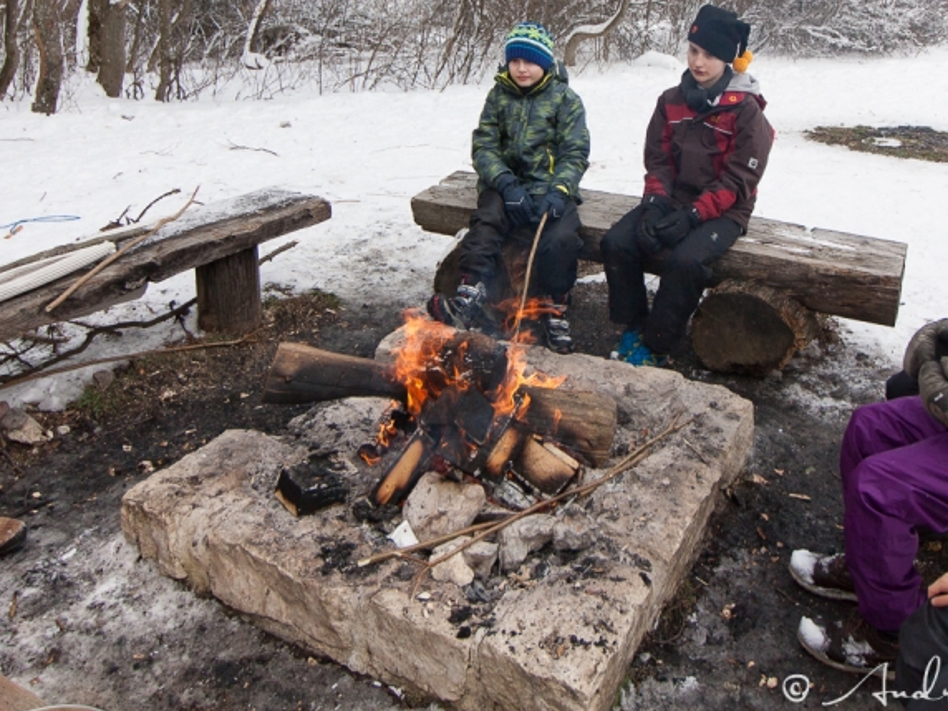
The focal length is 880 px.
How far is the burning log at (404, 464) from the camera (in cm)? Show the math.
Endpoints: (428, 436), (378, 505)
Actual size ≈ 27.1 cm
Apparent size = √((428 − 378)² + (505 − 436)²) = 85 px
Distance = focal length × actual size / apparent size = 880 × 27.1 / 85 = 280.6 cm
